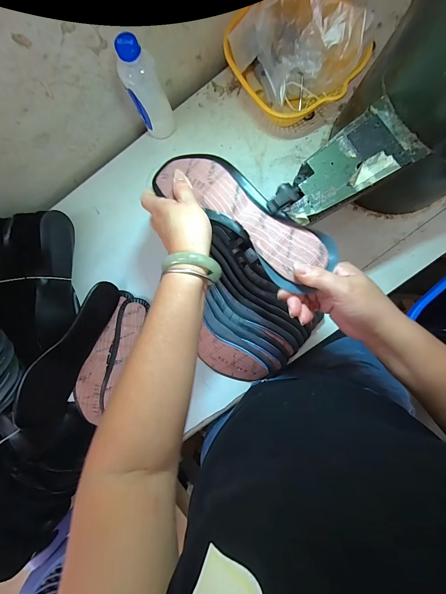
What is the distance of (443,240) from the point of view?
0.49 meters

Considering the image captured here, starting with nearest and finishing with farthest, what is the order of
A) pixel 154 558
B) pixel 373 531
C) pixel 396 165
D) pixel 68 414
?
pixel 154 558
pixel 373 531
pixel 396 165
pixel 68 414

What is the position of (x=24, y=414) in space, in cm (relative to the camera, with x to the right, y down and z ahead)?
(-30.0, 17.8, 42.4)

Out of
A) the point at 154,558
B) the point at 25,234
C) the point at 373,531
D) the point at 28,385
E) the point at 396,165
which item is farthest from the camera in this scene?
the point at 25,234

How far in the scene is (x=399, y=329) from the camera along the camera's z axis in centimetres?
28.8

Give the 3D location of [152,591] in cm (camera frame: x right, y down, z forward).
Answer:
(-4.3, 18.2, 17.3)

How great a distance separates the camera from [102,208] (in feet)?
1.81

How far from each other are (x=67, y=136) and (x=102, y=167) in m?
0.09

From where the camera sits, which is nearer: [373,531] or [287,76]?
[373,531]

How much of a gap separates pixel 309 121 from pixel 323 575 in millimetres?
635

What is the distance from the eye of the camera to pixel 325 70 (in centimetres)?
47.1

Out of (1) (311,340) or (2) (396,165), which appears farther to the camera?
(1) (311,340)

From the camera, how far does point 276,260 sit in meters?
0.33

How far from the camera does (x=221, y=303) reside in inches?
18.77

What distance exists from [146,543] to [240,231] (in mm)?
298

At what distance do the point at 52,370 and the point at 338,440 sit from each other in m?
0.44

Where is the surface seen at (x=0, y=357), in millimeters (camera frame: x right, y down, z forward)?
(-342, 93, 432)

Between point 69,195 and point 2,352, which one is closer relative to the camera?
point 2,352

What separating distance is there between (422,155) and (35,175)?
1.945ft

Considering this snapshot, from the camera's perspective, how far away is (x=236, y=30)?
1.468 ft

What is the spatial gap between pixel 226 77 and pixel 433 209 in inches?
17.74

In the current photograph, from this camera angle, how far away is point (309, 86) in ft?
1.60

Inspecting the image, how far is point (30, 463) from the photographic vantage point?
464 mm
